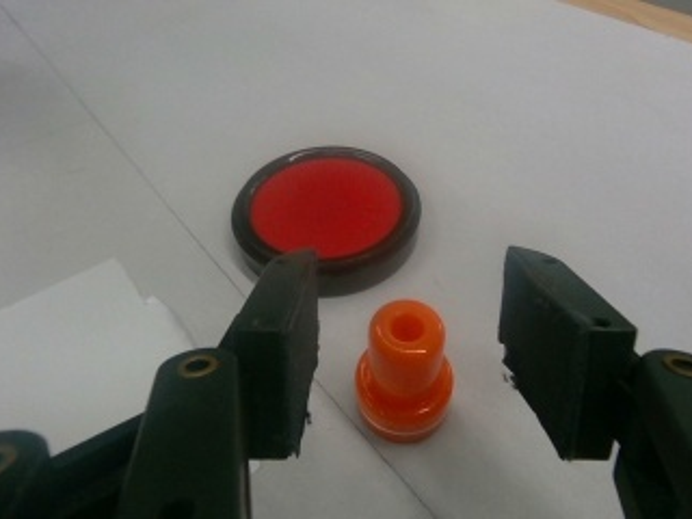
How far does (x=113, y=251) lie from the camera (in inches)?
7.12

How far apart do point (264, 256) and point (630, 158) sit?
16.2cm

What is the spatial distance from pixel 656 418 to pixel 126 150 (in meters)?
0.231

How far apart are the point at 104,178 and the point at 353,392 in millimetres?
152

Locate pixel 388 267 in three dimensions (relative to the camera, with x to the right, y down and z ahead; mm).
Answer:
(14, 3, 157)

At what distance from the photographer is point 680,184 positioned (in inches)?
7.31

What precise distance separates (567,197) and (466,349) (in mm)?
85

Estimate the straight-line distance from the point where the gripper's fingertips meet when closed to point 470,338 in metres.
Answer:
0.044

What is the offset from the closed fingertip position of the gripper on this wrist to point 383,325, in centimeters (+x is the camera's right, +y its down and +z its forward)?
(-0.5, 0.7, -0.3)

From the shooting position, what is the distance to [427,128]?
222mm

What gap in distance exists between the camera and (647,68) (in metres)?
0.250

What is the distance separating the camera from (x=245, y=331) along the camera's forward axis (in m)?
0.072

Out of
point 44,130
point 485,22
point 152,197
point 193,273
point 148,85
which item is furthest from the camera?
point 485,22

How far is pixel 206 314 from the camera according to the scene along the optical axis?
0.159m

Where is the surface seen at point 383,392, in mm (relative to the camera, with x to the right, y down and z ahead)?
(10, 33, 117)

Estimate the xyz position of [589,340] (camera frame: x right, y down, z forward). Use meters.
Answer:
(0.037, 0.012, 0.069)

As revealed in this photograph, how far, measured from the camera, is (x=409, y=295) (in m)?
0.158

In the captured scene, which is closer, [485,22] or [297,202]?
[297,202]

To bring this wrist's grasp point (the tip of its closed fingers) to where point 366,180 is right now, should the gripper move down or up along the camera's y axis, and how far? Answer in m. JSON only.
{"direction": "up", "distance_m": 0.039}

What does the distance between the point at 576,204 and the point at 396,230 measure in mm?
78

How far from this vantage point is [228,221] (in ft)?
0.616

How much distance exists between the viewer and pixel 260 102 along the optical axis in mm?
246

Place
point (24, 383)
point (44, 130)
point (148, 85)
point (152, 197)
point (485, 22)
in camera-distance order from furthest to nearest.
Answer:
point (485, 22)
point (148, 85)
point (44, 130)
point (152, 197)
point (24, 383)

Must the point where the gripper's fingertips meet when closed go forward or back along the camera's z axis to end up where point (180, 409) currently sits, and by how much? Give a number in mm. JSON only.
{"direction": "back", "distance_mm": 51}

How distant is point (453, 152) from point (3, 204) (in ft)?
0.637

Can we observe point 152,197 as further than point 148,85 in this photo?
No

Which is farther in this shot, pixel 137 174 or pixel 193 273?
pixel 137 174
